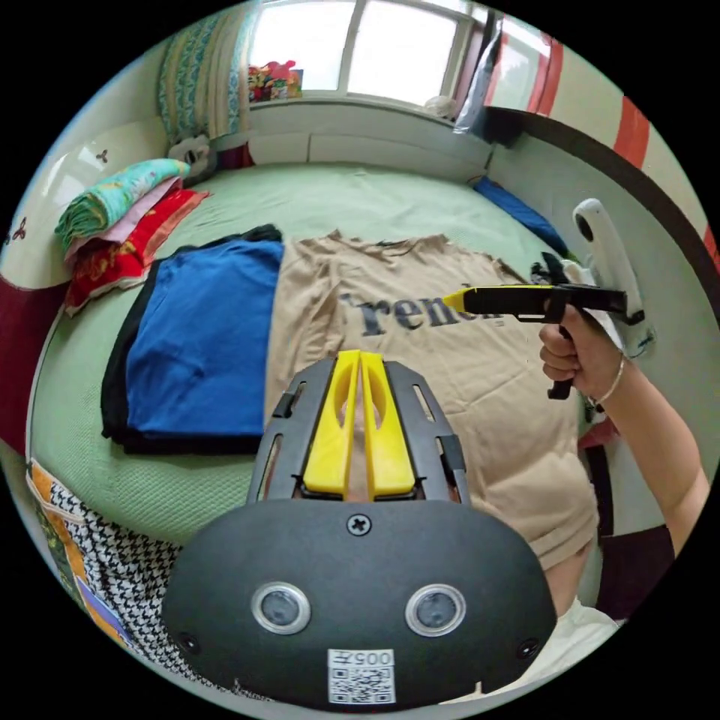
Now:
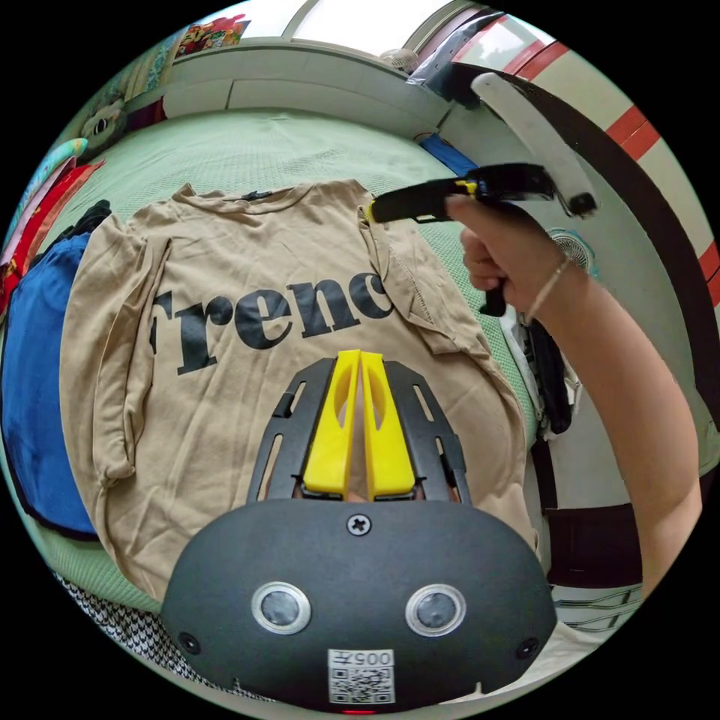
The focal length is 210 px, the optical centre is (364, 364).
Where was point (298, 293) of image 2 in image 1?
[424, 303]
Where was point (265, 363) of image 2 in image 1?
[412, 337]
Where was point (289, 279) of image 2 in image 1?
[418, 295]
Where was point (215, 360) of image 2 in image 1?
[384, 332]
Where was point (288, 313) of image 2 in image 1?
[420, 313]
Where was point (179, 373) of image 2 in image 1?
[363, 335]
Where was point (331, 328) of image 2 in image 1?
[444, 323]
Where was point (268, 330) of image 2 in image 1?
[412, 320]
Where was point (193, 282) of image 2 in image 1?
[364, 290]
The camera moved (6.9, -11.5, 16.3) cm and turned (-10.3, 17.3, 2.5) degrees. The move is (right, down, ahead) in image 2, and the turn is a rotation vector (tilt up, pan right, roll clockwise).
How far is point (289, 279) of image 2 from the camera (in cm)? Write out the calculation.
Match in image 1: (418, 295)
Lens distortion: too large to triangulate
Depth by eye ~ 22.9 cm
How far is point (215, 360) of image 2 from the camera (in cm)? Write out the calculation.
Match in image 1: (384, 332)
Lens distortion: too large to triangulate
Depth by eye ~ 17.3 cm
